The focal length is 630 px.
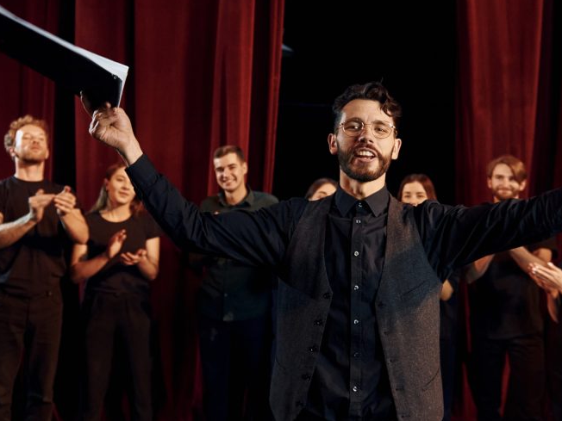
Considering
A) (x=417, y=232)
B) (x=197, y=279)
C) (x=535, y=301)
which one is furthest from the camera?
(x=197, y=279)

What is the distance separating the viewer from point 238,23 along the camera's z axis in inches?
138

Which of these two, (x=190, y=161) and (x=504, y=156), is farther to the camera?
(x=190, y=161)

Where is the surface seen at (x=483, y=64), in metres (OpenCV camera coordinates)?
(1.12, -0.82, 3.41)

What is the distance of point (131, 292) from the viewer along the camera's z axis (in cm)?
313

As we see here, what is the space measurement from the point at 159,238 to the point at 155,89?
0.89m

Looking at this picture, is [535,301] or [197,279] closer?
[535,301]

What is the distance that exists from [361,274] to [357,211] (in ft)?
0.54

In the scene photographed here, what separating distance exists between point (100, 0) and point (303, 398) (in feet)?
9.58

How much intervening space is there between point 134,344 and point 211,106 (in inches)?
53.5

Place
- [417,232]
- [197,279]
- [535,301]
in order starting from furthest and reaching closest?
[197,279], [535,301], [417,232]

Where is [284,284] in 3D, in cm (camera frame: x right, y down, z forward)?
(1, 18, 157)

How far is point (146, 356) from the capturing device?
123 inches

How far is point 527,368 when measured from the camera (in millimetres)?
2828

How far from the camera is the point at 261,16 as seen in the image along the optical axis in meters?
3.63

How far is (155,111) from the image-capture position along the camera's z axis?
11.9 ft

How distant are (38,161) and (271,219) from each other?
73.2 inches

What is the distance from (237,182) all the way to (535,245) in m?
1.48

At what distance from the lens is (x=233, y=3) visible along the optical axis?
11.5ft

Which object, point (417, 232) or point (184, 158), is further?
point (184, 158)

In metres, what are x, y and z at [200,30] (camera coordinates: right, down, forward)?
(-0.45, -1.02, 3.63)

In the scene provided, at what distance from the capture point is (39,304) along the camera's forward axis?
2.98 meters

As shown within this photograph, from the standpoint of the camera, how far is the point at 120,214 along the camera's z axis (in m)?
3.18
